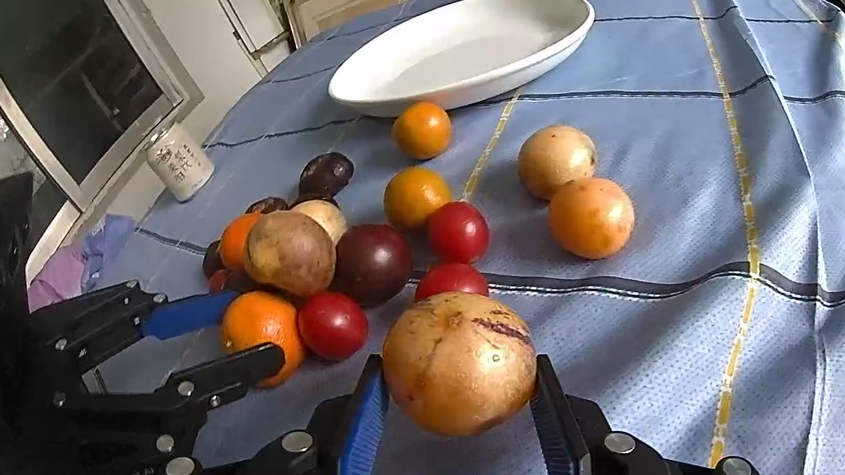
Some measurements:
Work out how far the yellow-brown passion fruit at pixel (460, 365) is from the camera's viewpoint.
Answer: Around 4.1in.
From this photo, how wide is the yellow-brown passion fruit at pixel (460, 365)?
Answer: 1.7in, roughly.
